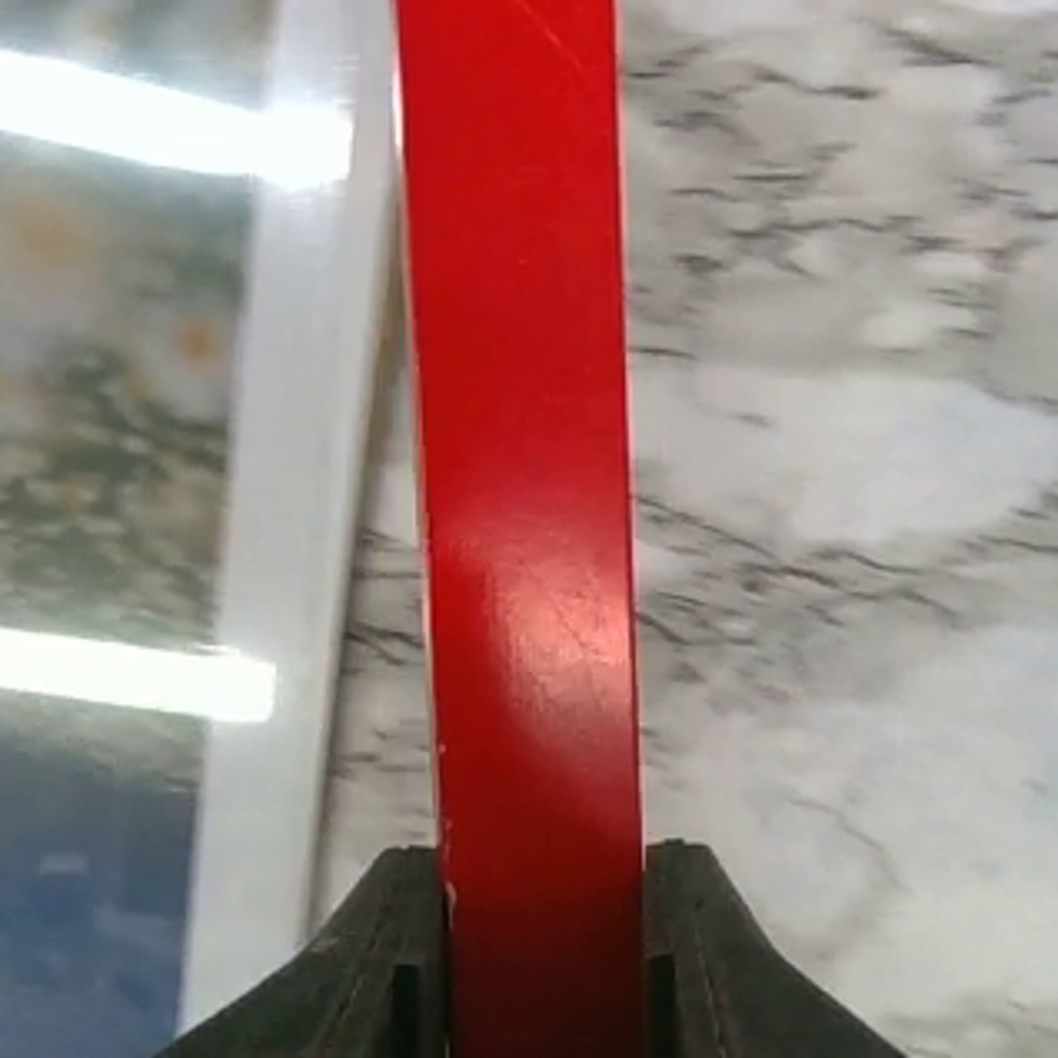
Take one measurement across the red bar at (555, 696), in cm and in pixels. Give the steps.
Real span ≈ 1.9 cm
Edge pixels: (436, 701), (633, 694)
Span in pixels = √((633 − 436)² + (701 − 694)²) = 197 px
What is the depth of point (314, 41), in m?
0.159
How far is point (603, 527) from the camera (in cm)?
12.4
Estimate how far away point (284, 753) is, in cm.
18.8
